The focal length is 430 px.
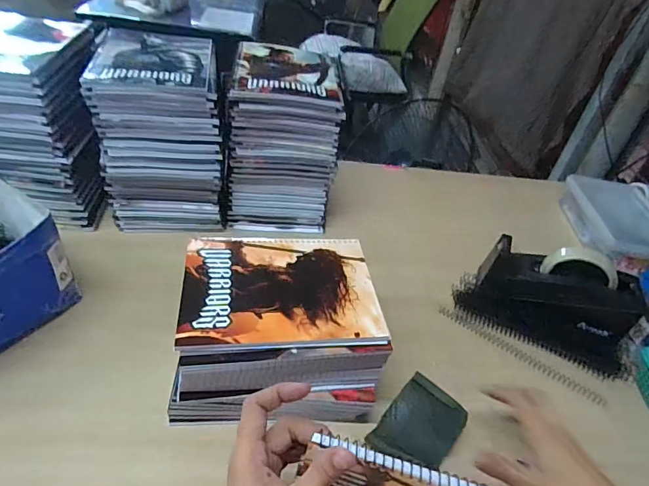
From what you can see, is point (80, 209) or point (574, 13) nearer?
point (80, 209)

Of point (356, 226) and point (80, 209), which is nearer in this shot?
point (80, 209)

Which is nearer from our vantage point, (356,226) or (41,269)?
(41,269)

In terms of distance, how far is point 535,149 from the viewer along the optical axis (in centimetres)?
128.3

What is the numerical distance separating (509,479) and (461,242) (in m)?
0.46

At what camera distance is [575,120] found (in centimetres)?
113.7

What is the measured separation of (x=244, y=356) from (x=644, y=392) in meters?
0.54

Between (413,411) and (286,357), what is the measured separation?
0.16m

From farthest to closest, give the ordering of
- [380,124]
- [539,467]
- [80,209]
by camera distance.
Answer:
[380,124] → [80,209] → [539,467]

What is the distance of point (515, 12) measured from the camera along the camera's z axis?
1.50 metres

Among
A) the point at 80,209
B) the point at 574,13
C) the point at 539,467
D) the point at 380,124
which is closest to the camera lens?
the point at 539,467

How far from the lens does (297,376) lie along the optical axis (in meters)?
0.42

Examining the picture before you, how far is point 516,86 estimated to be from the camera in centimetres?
136.5

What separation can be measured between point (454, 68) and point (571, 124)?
0.97 m

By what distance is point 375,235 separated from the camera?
748 mm

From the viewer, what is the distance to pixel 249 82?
0.60 metres

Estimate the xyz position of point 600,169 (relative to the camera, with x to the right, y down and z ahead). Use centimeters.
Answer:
(68.6, -18.1, 107.0)

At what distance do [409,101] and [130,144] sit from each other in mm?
2344

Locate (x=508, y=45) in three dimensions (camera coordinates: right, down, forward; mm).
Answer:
(654, -703, 1534)

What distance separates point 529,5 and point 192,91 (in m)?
1.34

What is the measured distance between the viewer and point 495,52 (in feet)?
5.36

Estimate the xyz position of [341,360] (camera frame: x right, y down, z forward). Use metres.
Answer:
(0.017, 0.114, 0.418)

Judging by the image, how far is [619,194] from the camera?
0.94 meters
